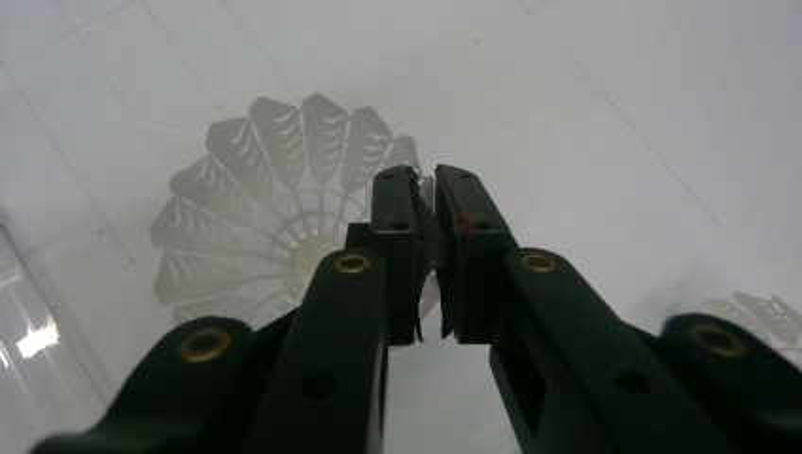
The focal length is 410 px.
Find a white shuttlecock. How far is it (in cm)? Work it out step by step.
Position in the image: (275, 210)
Endpoints: (171, 305), (347, 112)
Apparent size = √((347 - 171)² + (305 - 112)²) = 261 px
True size ≈ 10.5 cm
Distance from the camera = focal length · true size / apparent size = 410 · 10.5 / 261 = 16.5 cm
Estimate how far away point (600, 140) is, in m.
0.191
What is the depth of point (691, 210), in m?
0.187
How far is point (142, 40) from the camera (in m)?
0.177
